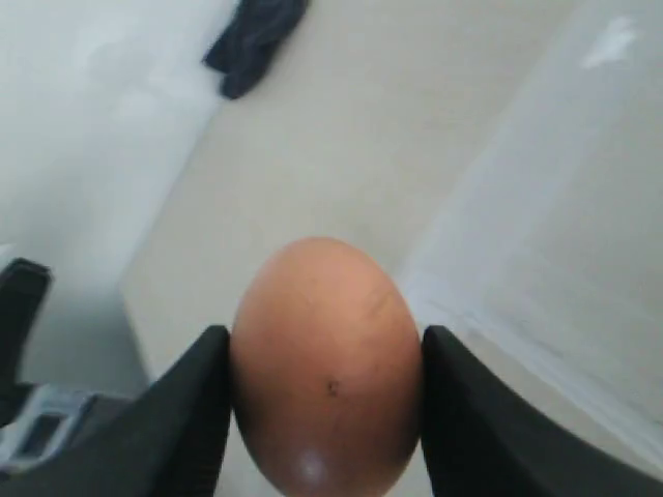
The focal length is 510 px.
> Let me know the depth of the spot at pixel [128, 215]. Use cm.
74.0 cm.
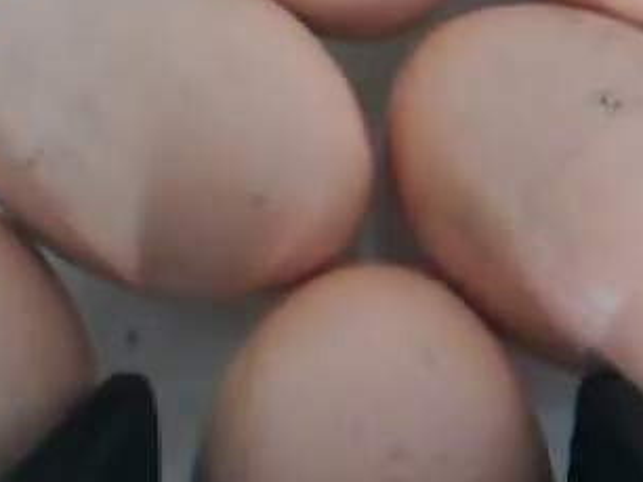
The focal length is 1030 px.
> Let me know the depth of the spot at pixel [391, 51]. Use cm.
16.2 cm.
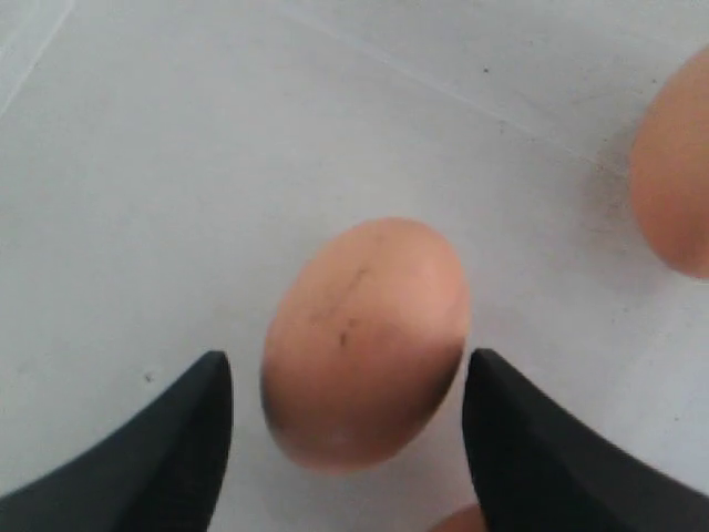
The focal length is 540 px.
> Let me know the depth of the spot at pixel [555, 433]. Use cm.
8.4 cm.
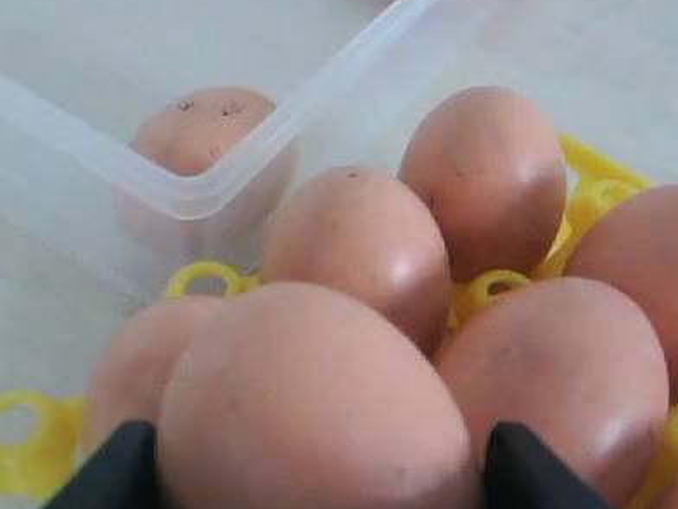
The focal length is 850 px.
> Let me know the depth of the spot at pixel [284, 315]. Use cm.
10.4 cm.
